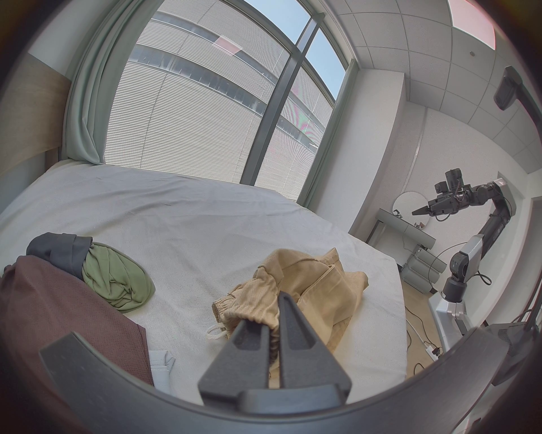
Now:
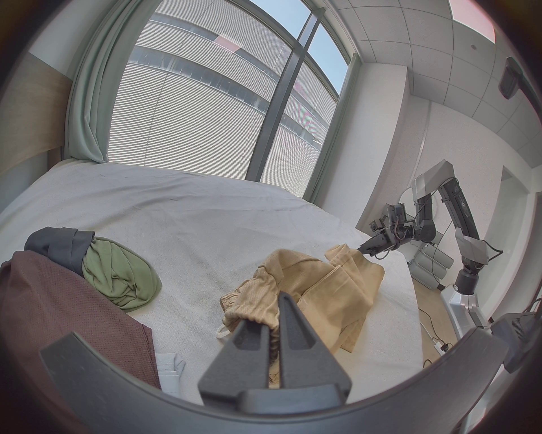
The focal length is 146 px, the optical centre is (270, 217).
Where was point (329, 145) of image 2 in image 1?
[324, 149]
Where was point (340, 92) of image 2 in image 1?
[336, 97]
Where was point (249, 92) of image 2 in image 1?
[247, 94]
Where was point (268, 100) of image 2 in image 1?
[265, 102]
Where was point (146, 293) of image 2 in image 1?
[141, 296]
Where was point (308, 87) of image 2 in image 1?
[306, 91]
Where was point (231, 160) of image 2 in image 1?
[226, 163]
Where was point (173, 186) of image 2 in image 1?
[167, 191]
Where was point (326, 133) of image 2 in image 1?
[322, 137]
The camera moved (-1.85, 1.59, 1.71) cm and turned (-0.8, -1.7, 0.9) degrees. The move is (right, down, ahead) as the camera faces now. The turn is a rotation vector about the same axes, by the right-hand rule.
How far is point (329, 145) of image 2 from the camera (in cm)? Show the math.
Match in image 1: (324, 149)
Lens distortion: too large to triangulate
Depth ≈ 187.3 cm
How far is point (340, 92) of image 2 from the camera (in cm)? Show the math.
Match in image 1: (336, 97)
Lens distortion: too large to triangulate
Depth ≈ 165.6 cm
